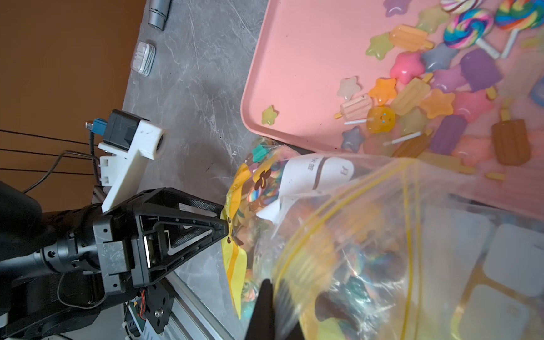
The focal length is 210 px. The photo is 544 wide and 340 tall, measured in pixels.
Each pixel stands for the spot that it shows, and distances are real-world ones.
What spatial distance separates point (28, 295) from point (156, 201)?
0.678 feet

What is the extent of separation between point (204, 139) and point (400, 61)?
0.849 feet

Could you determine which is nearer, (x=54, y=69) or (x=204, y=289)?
(x=204, y=289)

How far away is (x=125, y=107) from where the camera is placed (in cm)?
49.6

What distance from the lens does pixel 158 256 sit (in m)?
0.195

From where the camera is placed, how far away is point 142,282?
187mm

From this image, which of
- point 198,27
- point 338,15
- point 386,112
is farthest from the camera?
point 198,27

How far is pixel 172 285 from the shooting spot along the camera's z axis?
33.5 cm

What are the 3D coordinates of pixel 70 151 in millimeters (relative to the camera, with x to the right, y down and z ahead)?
(-468, -41, 496)

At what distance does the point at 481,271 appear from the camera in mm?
103

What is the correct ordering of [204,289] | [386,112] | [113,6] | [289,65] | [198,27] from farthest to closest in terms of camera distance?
[113,6]
[198,27]
[204,289]
[289,65]
[386,112]

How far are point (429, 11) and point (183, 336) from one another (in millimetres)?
452

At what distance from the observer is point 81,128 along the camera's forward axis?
0.496 metres

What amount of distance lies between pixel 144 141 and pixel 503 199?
0.904ft

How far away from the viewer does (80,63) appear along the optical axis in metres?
0.462

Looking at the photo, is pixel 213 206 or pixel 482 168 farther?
pixel 213 206

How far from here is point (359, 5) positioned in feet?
0.659

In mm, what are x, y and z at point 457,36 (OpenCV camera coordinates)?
(138, -93, 155)

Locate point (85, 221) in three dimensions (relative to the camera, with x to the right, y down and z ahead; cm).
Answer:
(-17.4, 4.5, 19.8)

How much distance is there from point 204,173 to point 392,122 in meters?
0.247

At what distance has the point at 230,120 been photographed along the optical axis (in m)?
0.293

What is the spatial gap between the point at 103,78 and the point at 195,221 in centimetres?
49.9

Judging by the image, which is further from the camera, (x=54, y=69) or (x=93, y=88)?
(x=93, y=88)
